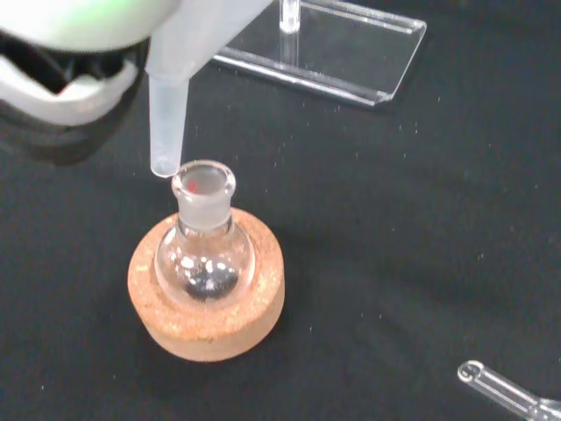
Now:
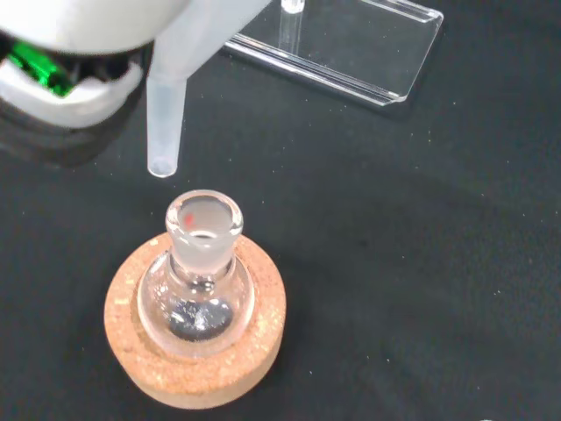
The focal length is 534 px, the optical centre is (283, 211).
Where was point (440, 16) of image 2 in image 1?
[423, 26]
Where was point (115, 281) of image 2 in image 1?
[136, 252]
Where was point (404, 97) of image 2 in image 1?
[391, 95]
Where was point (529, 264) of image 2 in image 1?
[510, 231]
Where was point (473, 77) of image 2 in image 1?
[456, 76]
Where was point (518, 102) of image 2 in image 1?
[498, 94]
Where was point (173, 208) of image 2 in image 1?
[177, 175]
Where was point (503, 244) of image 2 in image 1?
[486, 215]
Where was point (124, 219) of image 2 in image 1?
[145, 210]
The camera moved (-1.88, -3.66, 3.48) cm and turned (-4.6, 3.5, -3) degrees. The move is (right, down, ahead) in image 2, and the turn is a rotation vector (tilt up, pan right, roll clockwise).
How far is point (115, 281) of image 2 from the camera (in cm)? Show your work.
In image 1: (136, 252)
Lens distortion: small
Corrected for the turn = (136, 252) rotated by (4.6, -3.5, 3) degrees = (100, 201)
Disparity in y = 201 - 281 = -80 px
Pixels from centre = 201 - 211 = -10 px
Depth = (focal length * move down - pixels from centre * move ahead) / disparity = (534 * (-3.66) - (-10) * 3.48) / (-80) = (-1954.44 - (-34.8)) / (-80) = -1919.64 / (-80) = 24.0 cm
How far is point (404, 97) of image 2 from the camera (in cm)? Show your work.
In image 1: (391, 95)
Lens distortion: small
Corrected for the turn = (391, 95) rotated by (4.6, -3.5, 3) degrees = (366, 56)
Disparity in y = 56 - 97 = -41 px
Pixels from centre = 56 - 211 = -155 px
Depth = (focal length * move down - pixels from centre * move ahead) / disparity = (534 * (-3.66) - (-155) * 3.48) / (-41) = (-1954.44 - (-539.4)) / (-41) = -1415.04 / (-41) = 34.5 cm
